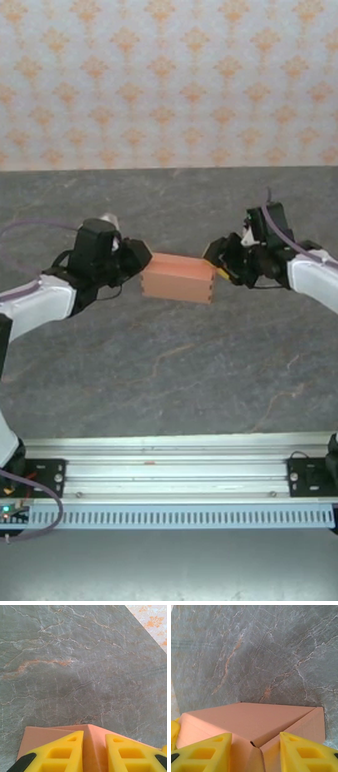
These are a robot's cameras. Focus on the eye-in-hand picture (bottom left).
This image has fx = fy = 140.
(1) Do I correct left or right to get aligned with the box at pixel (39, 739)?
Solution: For the box at pixel (39, 739), it's left.
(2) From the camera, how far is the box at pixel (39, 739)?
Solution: Somewhere near 5.1 in.
